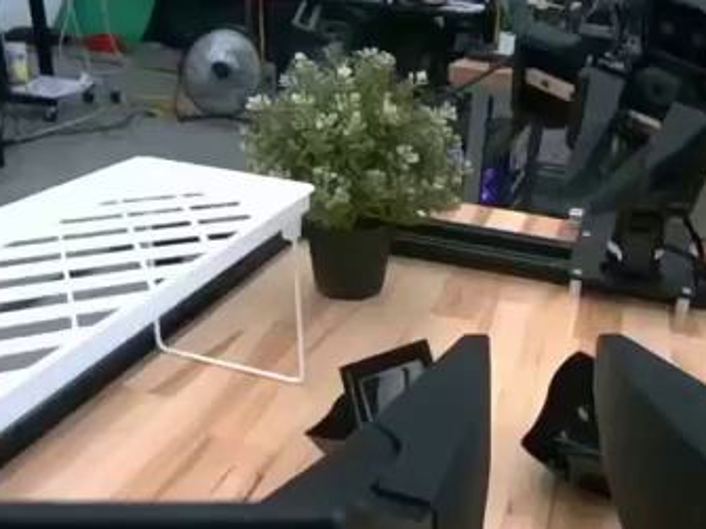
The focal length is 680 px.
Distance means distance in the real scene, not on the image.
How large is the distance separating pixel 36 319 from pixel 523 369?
0.341 meters

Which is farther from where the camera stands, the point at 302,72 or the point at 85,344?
the point at 302,72

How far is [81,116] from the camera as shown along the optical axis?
149.44 inches

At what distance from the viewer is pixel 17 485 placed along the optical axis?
43.4cm

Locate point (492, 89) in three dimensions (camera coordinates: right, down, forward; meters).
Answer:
(0.390, -0.490, 1.868)

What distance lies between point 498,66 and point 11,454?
5.365 ft

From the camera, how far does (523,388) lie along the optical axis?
0.505m

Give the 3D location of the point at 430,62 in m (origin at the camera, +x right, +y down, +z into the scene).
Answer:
(0.424, -1.087, 3.640)

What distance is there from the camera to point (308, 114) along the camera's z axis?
0.538 m

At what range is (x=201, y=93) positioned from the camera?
3753 mm

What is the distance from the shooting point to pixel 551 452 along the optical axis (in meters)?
0.408

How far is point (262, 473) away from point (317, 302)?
0.214 m

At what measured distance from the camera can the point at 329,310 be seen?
612 millimetres

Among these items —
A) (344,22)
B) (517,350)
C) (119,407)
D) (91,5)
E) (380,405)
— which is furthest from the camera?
(91,5)

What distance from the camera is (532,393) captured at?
1.639ft

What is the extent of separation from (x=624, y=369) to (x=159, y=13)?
16.230 ft

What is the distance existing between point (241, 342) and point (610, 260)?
1.161ft

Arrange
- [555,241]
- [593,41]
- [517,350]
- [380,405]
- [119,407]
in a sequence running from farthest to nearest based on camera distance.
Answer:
[555,241] → [517,350] → [119,407] → [380,405] → [593,41]

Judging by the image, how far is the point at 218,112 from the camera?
12.607 feet

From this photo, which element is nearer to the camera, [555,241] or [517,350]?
[517,350]

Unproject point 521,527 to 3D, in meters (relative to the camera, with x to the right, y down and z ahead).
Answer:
(0.097, 0.153, 0.386)

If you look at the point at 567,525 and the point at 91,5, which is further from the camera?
the point at 91,5

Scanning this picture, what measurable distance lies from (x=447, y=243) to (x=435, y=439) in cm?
64.2
